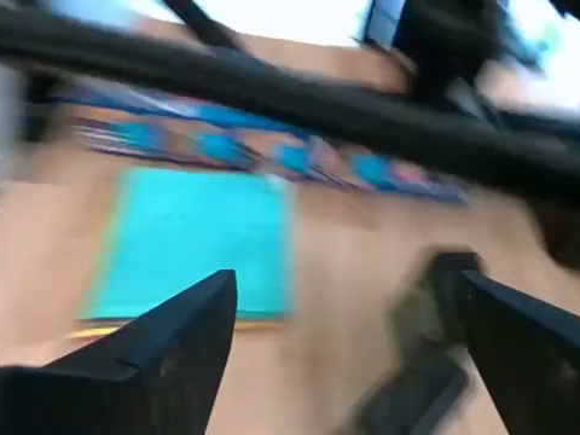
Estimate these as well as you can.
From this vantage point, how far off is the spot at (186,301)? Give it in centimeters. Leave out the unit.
8.5
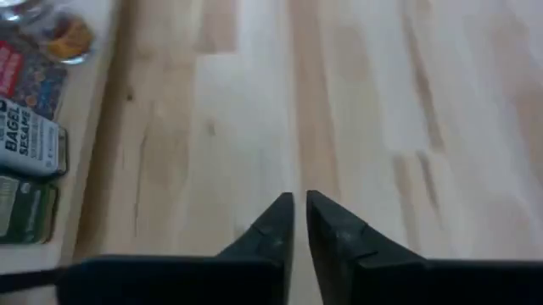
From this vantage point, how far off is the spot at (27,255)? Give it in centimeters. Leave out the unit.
19.0
